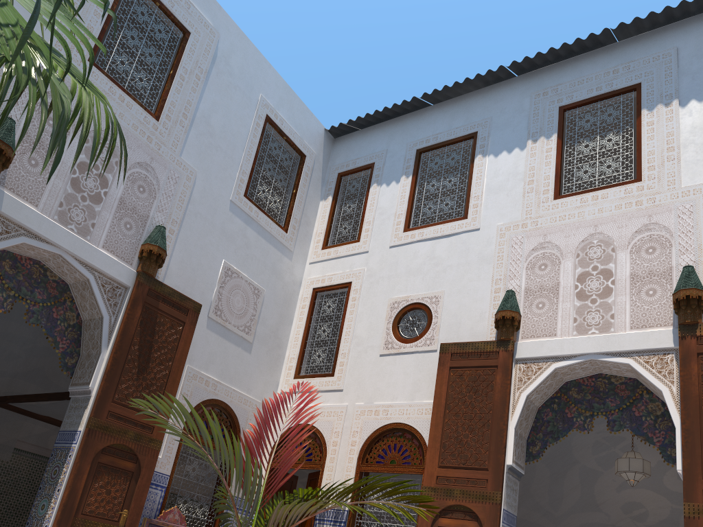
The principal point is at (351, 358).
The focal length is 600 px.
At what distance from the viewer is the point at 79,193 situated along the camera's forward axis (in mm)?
4145

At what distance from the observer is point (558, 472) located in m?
6.25

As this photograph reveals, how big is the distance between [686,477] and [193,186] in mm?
4177

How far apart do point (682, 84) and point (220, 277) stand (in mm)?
3961

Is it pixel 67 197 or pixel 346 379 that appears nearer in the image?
pixel 67 197

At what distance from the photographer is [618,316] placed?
13.6 ft

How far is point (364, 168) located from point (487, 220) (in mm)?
1756

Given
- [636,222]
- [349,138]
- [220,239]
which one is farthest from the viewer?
[349,138]

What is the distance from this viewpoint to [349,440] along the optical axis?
4992 millimetres

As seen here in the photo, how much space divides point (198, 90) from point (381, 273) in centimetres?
221

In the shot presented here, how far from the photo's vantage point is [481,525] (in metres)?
4.03

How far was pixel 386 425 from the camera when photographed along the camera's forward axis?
4860mm

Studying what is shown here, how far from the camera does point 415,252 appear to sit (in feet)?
17.8

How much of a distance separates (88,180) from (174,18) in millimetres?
1773

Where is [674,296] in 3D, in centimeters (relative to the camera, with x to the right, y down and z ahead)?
(210, -41, 391)

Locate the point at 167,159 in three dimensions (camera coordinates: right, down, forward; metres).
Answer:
(-1.47, -1.59, 4.80)

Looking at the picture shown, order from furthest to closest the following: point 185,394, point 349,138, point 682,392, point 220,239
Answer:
point 349,138
point 220,239
point 185,394
point 682,392

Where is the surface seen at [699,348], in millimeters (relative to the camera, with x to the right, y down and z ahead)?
(2149, -59, 3716)

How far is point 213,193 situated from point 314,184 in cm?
152

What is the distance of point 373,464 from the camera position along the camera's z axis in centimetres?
480

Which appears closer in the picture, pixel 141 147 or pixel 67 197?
pixel 67 197

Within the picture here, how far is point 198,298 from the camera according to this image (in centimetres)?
497

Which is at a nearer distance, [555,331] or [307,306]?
[555,331]
